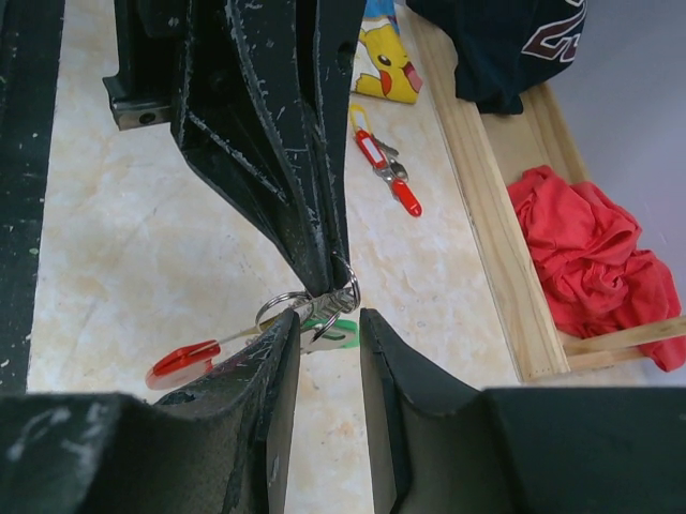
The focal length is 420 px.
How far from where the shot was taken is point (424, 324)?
41.2 centimetres

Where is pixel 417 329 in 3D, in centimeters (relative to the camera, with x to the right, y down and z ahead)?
(7.2, 6.6, 40.6)

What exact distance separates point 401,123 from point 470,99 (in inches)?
3.54

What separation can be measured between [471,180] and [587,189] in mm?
160

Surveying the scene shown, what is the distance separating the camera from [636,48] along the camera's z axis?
60.4 centimetres

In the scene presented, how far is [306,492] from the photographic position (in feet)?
0.969

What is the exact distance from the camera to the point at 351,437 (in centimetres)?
32.8

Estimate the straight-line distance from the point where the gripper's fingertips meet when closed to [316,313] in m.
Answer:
0.008

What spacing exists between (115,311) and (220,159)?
172 millimetres

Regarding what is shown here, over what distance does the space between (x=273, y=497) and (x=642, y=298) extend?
0.551 m

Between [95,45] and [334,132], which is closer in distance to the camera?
[334,132]

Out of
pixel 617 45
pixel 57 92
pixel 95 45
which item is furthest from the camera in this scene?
pixel 617 45

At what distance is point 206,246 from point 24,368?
0.457ft

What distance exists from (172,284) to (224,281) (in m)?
0.039

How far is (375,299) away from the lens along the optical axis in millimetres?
394

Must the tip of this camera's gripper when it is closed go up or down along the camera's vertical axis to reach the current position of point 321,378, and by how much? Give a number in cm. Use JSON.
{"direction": "down", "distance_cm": 7.4}

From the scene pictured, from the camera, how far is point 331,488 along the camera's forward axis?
30.5 cm

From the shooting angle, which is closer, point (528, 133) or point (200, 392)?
point (200, 392)

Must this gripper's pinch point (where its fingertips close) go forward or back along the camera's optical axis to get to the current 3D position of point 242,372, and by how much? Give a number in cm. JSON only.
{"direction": "back", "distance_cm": 6.1}

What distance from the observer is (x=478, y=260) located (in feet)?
1.615

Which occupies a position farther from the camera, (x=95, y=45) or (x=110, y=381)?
(x=95, y=45)

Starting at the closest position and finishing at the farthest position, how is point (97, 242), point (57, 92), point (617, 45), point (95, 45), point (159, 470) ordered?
point (159, 470), point (97, 242), point (57, 92), point (95, 45), point (617, 45)

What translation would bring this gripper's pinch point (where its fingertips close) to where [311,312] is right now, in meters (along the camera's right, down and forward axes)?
(-0.008, -0.001, 0.006)

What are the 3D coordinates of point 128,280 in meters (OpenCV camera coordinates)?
(-0.150, 0.014, 0.291)

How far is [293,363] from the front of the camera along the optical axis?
11.7cm

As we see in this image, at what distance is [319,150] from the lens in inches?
5.32

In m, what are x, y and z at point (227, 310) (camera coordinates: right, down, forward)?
(-0.087, 0.038, 0.319)
